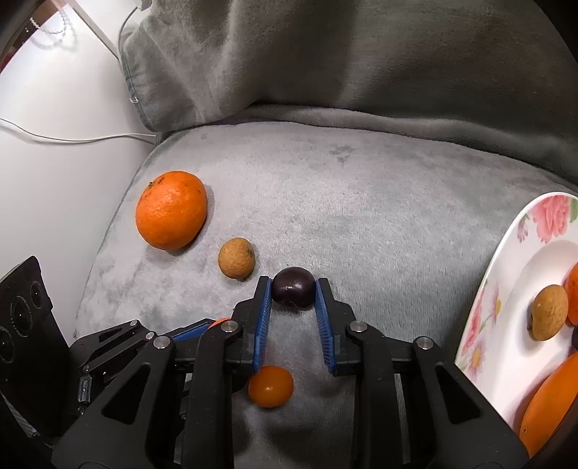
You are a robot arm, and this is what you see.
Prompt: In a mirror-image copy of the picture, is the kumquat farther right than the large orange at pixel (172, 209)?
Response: no

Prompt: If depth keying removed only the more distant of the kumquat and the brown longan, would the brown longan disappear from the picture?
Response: yes

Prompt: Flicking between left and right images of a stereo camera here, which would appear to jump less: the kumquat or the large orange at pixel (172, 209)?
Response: the large orange

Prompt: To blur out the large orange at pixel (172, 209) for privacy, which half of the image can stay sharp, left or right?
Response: right

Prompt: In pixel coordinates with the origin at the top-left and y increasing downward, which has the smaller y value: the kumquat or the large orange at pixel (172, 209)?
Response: the large orange

